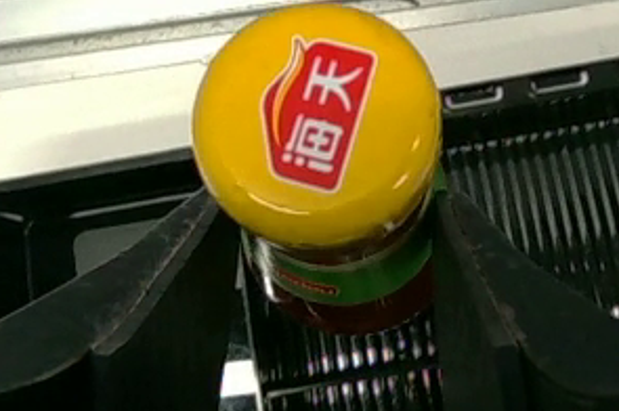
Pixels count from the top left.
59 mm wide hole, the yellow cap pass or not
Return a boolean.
True
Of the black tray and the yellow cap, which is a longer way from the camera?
The black tray.
